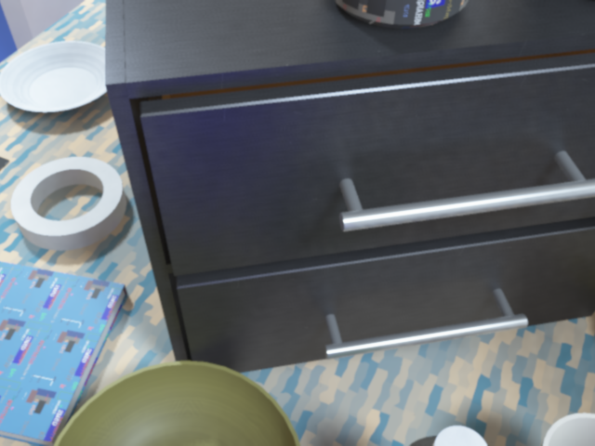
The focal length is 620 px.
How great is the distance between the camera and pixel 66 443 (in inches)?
17.93

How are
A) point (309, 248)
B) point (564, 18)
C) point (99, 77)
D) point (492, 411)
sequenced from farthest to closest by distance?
point (99, 77), point (492, 411), point (309, 248), point (564, 18)

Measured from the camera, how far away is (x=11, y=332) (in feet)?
1.793

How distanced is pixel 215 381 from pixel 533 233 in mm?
271

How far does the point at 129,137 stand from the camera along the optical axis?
333 mm

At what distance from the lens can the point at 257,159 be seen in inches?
13.70

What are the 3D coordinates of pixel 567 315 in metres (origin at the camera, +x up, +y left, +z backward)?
(-0.084, -0.245, -0.570)

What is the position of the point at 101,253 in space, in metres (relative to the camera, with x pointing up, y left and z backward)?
(-0.031, 0.200, -0.628)

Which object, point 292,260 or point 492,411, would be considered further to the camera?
point 492,411

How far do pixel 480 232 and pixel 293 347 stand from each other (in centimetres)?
17.7

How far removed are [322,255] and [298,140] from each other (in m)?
0.124

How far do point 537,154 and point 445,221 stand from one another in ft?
0.239

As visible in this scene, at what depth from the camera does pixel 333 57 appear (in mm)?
325

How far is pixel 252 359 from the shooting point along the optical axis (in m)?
0.518

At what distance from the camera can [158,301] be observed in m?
0.592

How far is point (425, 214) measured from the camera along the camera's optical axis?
1.177 feet

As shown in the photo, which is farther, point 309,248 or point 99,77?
point 99,77
